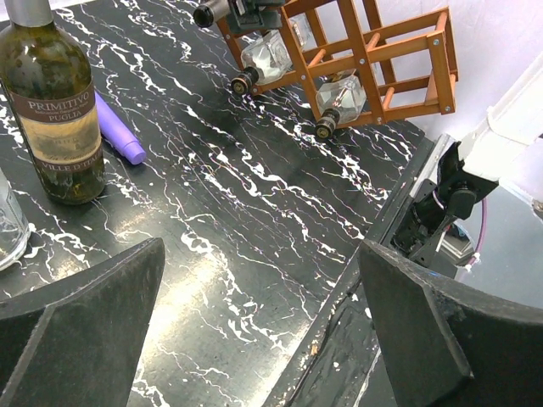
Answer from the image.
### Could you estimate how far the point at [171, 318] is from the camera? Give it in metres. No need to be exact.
0.38 metres

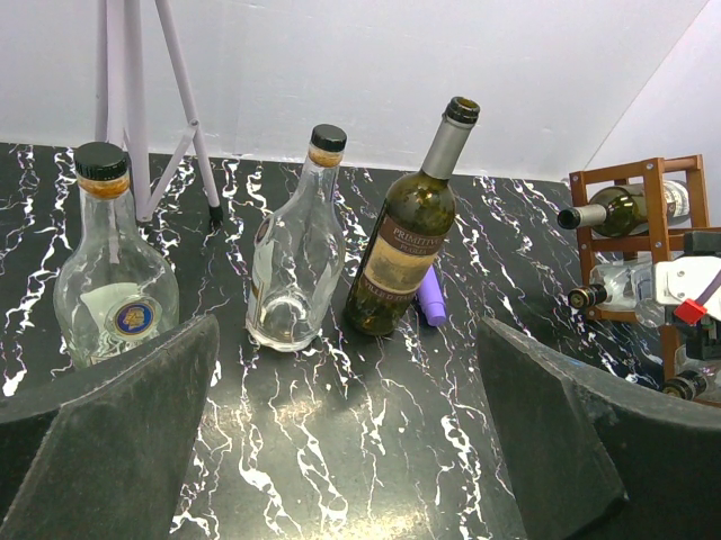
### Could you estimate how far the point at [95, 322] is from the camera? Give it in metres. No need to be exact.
0.31 metres

